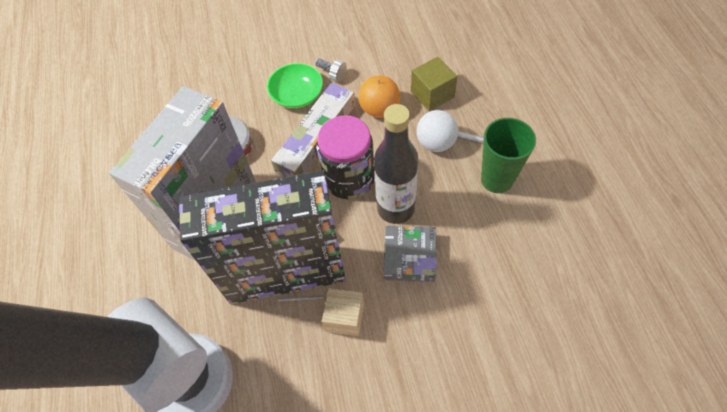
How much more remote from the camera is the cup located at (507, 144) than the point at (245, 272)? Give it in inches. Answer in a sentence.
The gap is 5.0 inches.

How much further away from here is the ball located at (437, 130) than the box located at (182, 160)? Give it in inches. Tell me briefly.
Around 7.3 inches deeper.

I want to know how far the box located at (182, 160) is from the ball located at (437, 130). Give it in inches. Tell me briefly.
~15.3 inches

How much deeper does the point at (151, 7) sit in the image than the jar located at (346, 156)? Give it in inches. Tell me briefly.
13.5 inches farther.

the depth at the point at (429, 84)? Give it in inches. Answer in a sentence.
It's 35.7 inches away.

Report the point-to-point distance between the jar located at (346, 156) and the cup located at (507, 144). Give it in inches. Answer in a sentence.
It's about 10.0 inches.

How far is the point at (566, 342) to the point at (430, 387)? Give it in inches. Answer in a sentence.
It comes to 7.7 inches.

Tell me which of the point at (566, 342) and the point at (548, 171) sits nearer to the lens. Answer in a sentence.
The point at (566, 342) sits closer.

